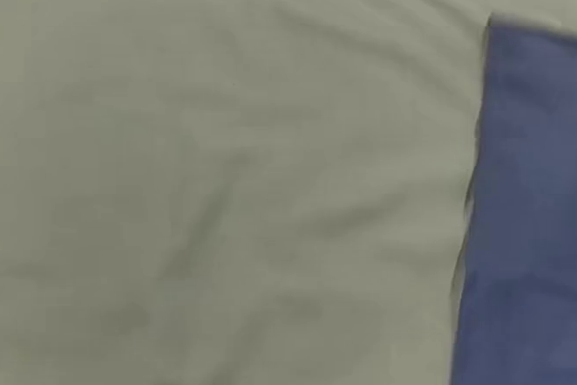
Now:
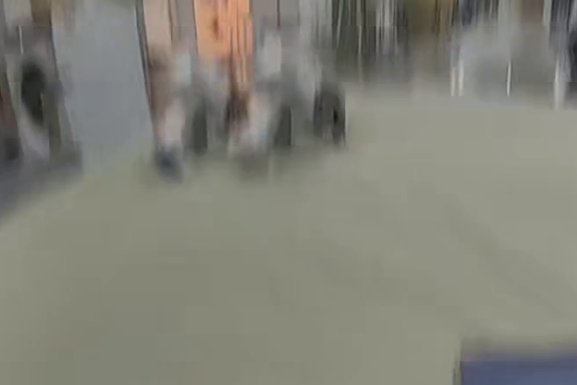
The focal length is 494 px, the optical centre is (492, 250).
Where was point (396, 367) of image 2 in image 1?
[355, 124]
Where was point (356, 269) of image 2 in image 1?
[321, 29]
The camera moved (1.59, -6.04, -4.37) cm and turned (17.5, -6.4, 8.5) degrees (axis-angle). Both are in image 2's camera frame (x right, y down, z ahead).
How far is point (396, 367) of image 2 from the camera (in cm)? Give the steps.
Match in image 1: (355, 124)
Lens distortion: too large to triangulate
Estimated depth ≈ 35.1 cm
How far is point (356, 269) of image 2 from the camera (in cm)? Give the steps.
Match in image 1: (321, 29)
Lens distortion: too large to triangulate
Estimated depth ≈ 46.3 cm
